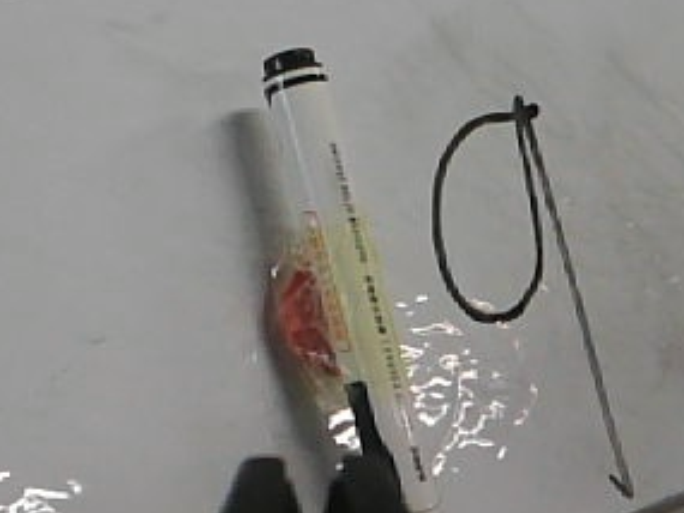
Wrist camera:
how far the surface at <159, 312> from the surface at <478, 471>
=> around 101 mm
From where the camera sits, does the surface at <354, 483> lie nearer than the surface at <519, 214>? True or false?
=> true
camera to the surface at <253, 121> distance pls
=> around 300 mm
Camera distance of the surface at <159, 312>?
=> around 277 mm
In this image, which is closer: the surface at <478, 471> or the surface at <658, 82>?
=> the surface at <478, 471>
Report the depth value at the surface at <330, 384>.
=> around 286 mm
